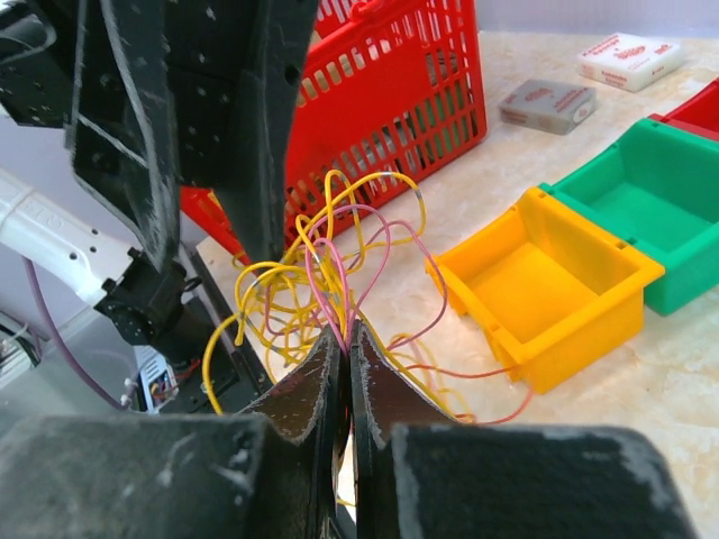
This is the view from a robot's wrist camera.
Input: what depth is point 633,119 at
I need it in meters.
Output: 0.526
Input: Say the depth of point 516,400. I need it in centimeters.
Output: 36.2
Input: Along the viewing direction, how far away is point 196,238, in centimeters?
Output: 81.5
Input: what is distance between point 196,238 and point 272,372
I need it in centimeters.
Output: 41.6
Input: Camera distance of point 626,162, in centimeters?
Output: 44.3
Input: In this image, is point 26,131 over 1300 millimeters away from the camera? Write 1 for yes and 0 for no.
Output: 0
